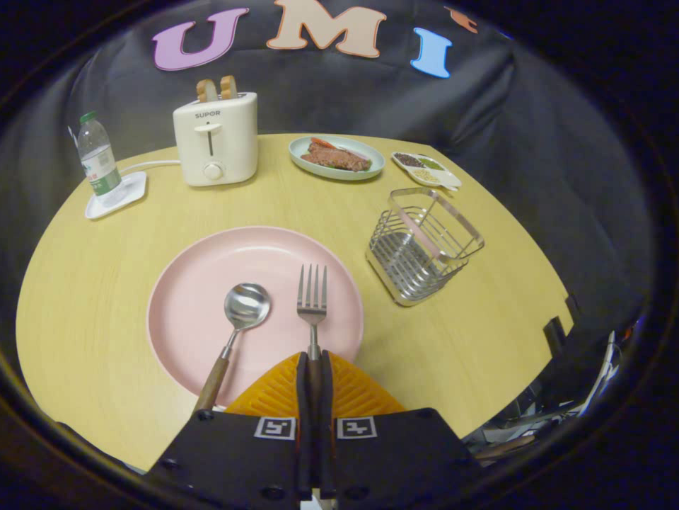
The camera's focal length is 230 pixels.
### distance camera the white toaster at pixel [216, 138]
About 25.2 cm.

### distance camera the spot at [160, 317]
About 16.1 cm.

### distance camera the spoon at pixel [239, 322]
About 18.5 cm.

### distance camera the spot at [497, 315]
About 26.4 cm.

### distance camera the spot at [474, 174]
About 90.9 cm.

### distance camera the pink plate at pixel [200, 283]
About 20.7 cm.

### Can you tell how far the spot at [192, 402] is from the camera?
Looks like 13.2 cm.

